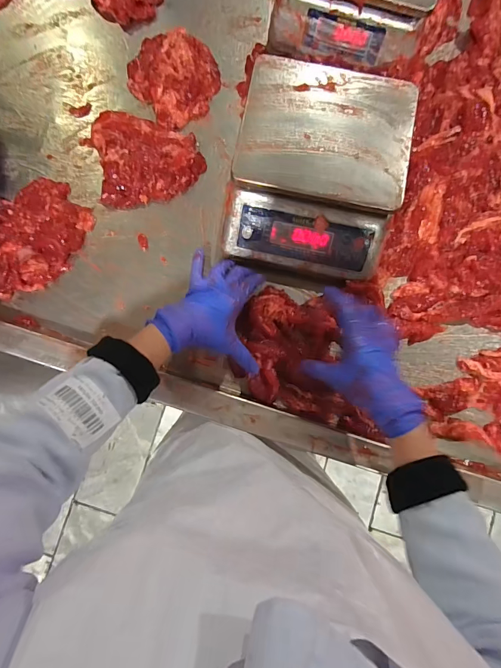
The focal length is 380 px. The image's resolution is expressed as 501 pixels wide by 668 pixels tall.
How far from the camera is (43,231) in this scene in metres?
0.552

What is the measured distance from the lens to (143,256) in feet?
1.877

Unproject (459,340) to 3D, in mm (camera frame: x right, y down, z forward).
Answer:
(311, 9, 560)

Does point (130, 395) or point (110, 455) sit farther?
point (110, 455)

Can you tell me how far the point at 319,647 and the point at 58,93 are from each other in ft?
2.550

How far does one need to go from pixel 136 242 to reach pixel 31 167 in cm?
21.0

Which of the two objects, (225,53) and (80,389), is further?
(225,53)

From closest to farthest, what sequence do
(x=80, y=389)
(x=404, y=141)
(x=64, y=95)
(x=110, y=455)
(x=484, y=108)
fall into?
(x=80, y=389) < (x=404, y=141) < (x=484, y=108) < (x=64, y=95) < (x=110, y=455)

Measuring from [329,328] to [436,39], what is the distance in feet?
1.767

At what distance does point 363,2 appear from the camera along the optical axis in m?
0.540

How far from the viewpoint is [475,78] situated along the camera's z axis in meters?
0.585

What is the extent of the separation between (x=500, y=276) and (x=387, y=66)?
1.212ft

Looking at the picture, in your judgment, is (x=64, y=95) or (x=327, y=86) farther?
(x=64, y=95)

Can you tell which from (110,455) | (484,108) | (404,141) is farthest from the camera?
(110,455)

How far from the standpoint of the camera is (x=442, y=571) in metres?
0.338

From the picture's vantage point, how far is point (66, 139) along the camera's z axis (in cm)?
60.7

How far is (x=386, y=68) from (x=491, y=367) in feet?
1.594

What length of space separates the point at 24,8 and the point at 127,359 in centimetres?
66.4

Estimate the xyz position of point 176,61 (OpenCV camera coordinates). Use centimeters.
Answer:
(-11.6, -42.4, 58.7)

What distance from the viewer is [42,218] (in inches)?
21.93

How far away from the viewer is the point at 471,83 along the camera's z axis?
582mm

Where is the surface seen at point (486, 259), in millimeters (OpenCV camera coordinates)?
(349, -109, 555)

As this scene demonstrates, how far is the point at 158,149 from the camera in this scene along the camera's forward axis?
572 mm
